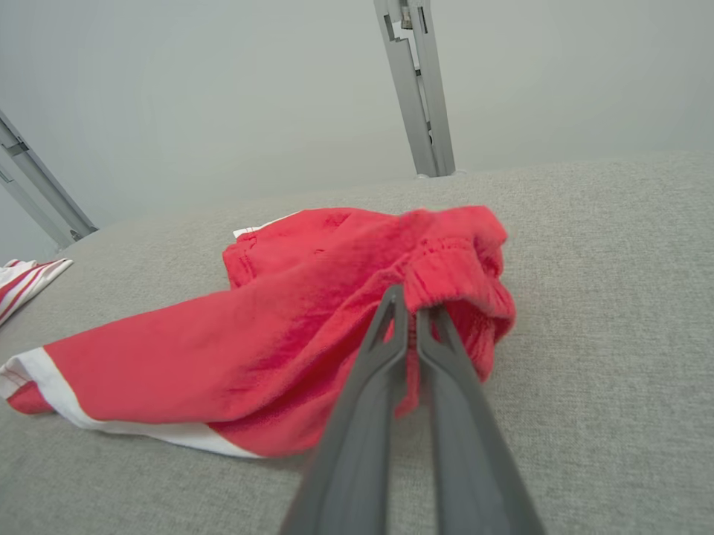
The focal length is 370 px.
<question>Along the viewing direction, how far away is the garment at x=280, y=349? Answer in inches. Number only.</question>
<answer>7</answer>
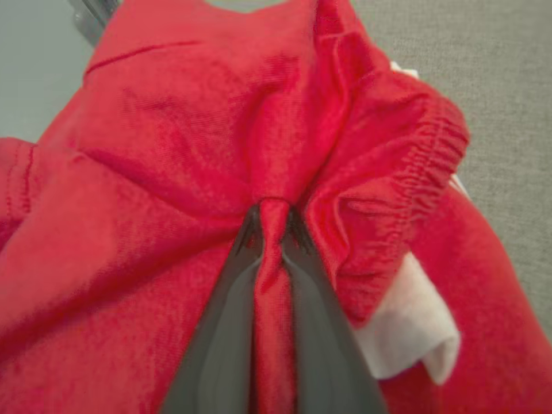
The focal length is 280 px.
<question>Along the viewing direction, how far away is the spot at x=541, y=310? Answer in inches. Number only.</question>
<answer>4</answer>
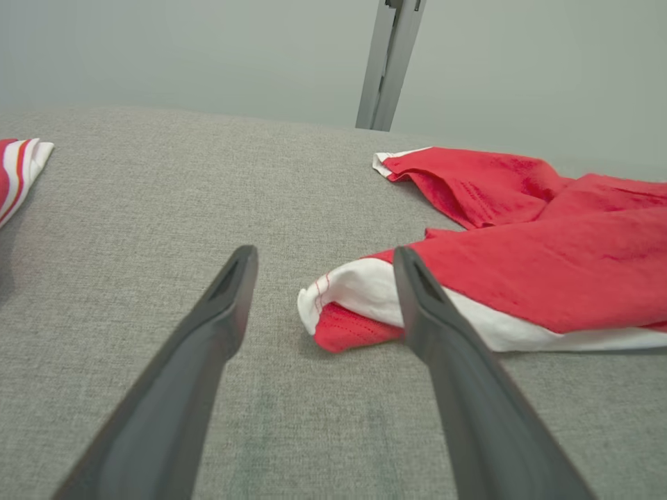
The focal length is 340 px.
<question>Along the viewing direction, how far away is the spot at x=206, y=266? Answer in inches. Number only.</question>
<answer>8</answer>
